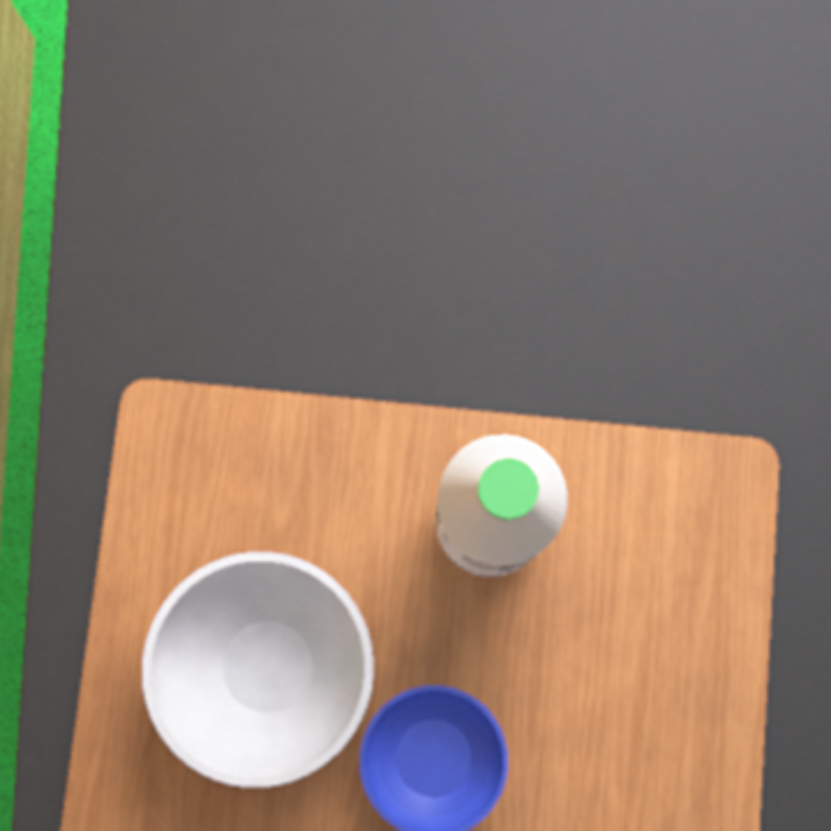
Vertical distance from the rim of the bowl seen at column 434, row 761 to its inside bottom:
20 millimeters
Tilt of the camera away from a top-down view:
10°
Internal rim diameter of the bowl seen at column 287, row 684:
123 millimeters
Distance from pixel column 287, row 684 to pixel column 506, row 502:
235 millimeters
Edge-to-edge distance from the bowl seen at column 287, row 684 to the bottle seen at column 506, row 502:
63 millimeters
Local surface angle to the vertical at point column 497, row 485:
90°
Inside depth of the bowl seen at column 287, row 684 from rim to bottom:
48 millimeters
